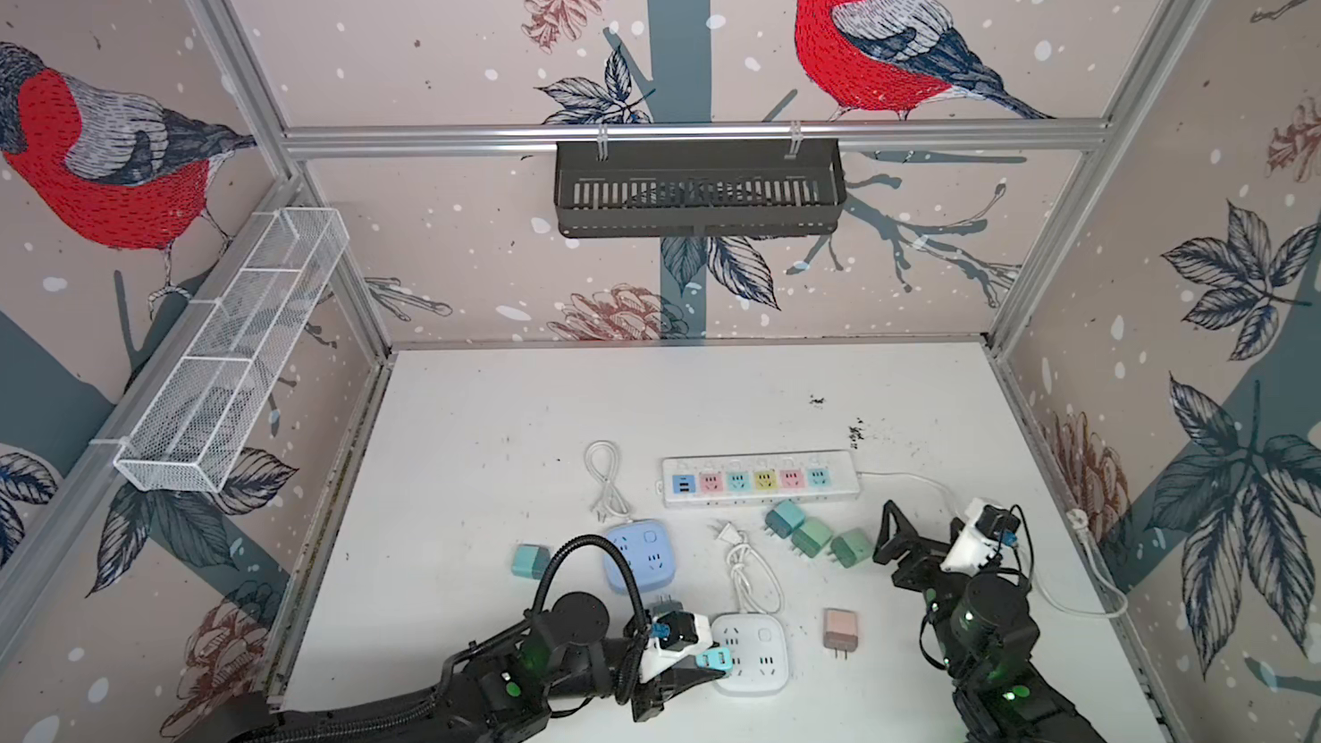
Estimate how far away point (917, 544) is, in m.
0.739
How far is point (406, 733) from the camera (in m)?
0.522
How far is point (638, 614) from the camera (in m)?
0.631
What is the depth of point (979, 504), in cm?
71.0
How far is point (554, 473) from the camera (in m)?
1.060
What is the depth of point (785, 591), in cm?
91.9
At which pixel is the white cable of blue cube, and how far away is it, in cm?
(602, 457), 106.5 cm
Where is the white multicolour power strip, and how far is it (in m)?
(762, 479), 1.006 m
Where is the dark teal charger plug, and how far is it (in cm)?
(786, 516), 96.9 cm
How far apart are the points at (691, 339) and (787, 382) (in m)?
0.211
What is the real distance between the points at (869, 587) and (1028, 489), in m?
0.330
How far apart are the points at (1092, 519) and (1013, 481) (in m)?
0.130
